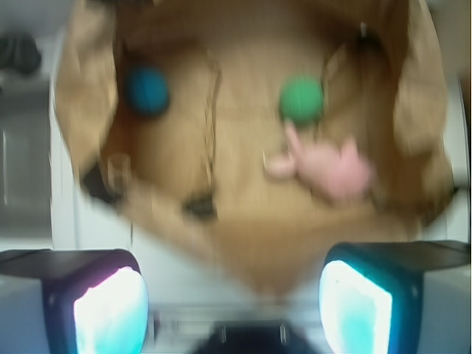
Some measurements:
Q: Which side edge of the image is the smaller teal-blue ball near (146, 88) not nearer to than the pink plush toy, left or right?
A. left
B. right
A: B
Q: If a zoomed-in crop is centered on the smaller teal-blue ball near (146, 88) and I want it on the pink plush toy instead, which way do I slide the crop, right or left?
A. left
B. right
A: B
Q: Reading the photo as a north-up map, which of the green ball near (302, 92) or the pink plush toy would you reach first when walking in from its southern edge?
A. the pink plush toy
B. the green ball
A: A
